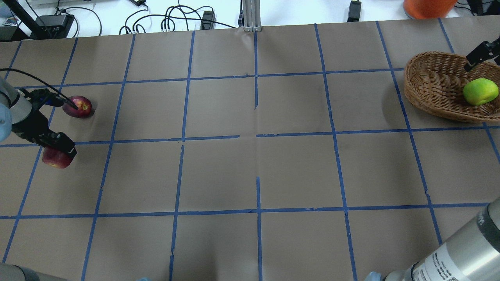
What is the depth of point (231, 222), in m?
0.775
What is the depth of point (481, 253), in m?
0.347
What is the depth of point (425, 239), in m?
0.735
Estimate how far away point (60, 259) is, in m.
0.762
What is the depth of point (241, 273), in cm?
71.9
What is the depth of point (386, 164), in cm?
82.4
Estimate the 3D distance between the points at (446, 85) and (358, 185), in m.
0.472
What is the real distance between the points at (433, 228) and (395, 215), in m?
0.100
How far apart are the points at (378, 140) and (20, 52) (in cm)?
140.3
